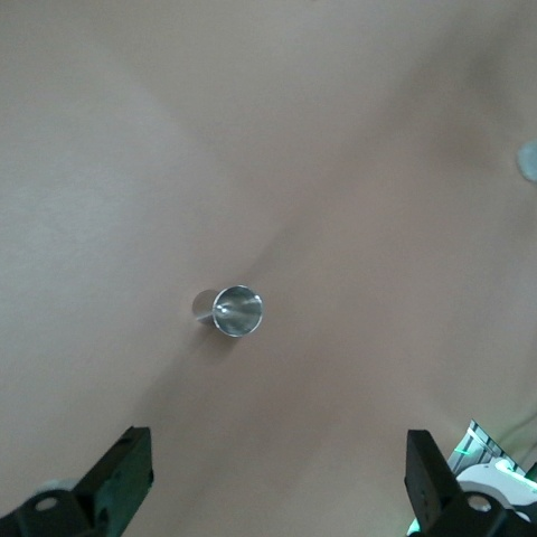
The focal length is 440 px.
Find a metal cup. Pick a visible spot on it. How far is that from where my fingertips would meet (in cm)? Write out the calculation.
Where the fingertips would meet: at (281, 437), depth ~ 16.4 cm
Metal cup: at (233, 308), depth ~ 46.9 cm
Ahead = object depth - fingertip depth = 46.9 - 16.4 = 30.5 cm
Right of the fingertips ~ -7.1 cm
Down from the fingertips ~ -2.4 cm
Total distance = sqrt(ahead**2 + right**2 + down**2) = sqrt(30.5**2 + (-7.1)**2 + (-2.4)**2) = 31.4 cm
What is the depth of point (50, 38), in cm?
44.7
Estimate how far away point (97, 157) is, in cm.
46.1
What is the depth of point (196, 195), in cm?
50.6
